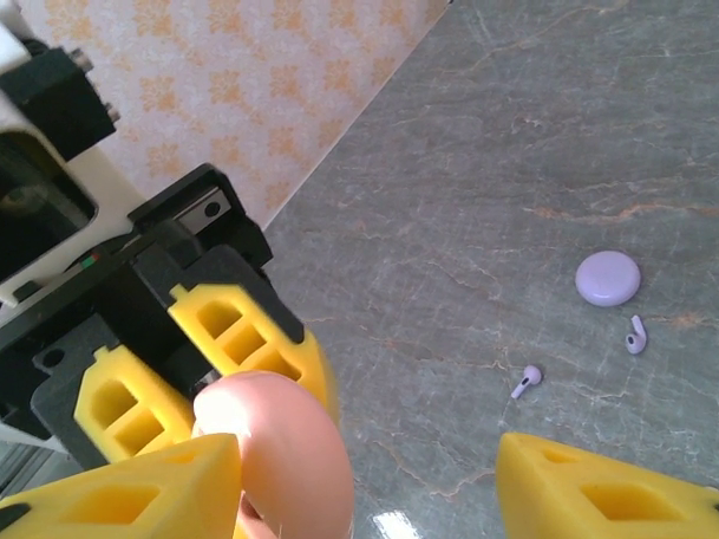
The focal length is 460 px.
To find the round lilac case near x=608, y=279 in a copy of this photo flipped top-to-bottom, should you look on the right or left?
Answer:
Right
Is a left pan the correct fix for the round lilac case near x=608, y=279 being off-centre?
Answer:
No
